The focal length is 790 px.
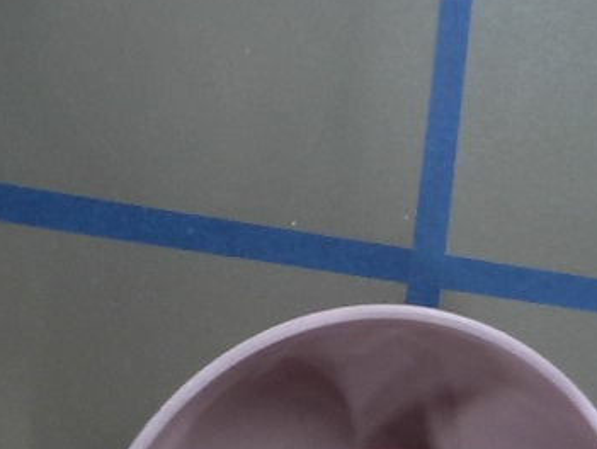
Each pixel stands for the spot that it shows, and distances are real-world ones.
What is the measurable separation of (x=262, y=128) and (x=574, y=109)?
0.095m

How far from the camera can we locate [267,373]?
7.73 inches

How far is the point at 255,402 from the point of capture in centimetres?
19.8

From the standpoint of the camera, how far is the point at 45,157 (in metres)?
0.220

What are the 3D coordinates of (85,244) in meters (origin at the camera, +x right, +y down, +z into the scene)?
(-0.056, 0.005, 0.218)

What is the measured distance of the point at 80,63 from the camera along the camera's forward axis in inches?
8.79

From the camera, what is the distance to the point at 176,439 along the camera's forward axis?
0.186m

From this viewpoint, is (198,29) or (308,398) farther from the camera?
(198,29)

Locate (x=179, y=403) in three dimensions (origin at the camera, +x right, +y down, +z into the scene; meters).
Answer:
(-0.025, 0.039, 0.176)

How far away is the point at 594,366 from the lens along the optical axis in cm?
22.5

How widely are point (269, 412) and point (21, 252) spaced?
0.078 metres

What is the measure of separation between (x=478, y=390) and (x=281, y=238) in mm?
67

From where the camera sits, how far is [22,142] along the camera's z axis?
8.66 inches

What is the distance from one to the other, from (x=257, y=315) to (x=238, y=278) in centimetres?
1.1

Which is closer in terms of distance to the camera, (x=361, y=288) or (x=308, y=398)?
(x=308, y=398)

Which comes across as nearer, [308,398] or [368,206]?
[308,398]

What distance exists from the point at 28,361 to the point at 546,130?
159 millimetres

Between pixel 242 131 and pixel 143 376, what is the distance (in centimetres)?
7.1

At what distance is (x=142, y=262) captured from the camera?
21.9 cm

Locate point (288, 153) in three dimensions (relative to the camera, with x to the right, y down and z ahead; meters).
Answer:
(-0.003, -0.020, 0.225)

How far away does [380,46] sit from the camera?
23.1 centimetres
